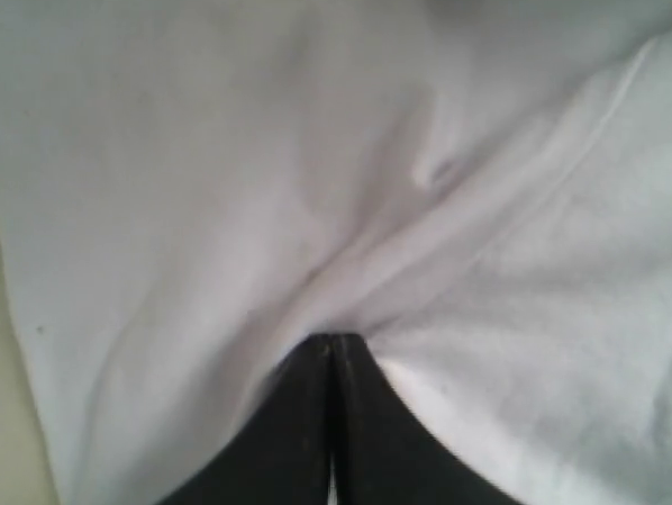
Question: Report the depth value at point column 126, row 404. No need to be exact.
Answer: about 0.13 m

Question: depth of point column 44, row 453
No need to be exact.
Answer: about 0.14 m

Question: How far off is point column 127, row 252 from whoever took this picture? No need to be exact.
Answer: about 0.14 m

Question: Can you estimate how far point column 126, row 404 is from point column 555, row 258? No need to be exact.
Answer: about 0.10 m

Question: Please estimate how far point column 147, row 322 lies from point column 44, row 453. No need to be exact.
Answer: about 0.04 m

